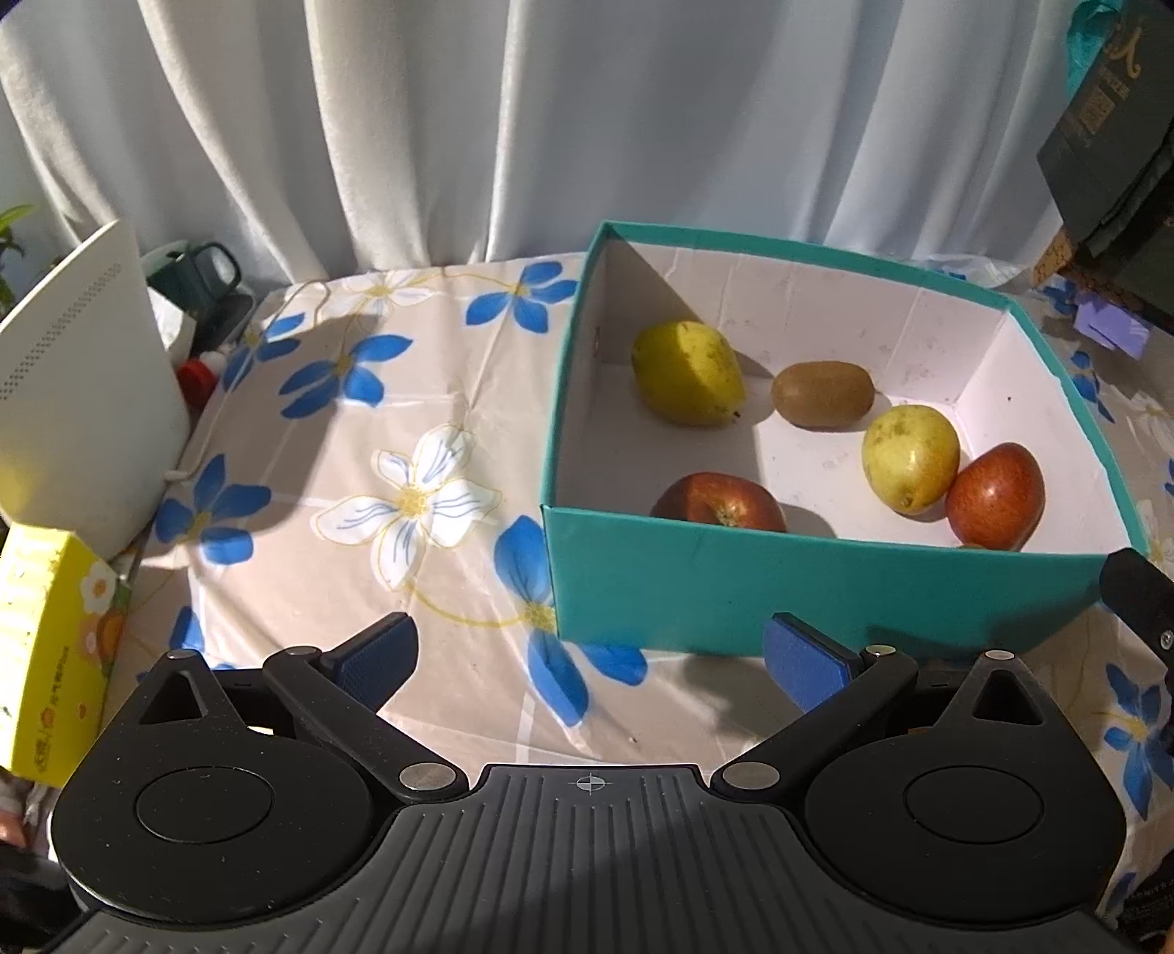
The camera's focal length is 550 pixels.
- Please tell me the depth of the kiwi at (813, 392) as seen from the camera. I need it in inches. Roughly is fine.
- 12in
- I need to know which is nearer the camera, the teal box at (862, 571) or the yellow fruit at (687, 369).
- the teal box
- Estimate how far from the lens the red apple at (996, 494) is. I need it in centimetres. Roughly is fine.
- 24cm
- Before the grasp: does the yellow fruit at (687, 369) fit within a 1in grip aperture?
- no
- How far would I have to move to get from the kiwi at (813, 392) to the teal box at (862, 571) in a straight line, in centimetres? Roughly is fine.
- 18cm
